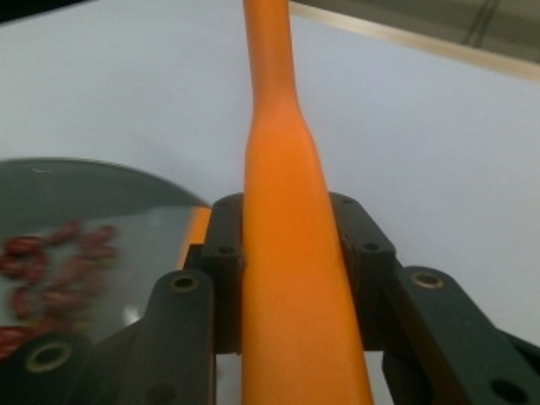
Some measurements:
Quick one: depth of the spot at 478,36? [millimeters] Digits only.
1178
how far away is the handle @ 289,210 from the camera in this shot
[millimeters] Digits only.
93
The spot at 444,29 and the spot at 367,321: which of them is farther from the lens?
spot at 444,29
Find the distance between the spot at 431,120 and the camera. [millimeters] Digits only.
251
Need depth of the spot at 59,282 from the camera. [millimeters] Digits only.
145
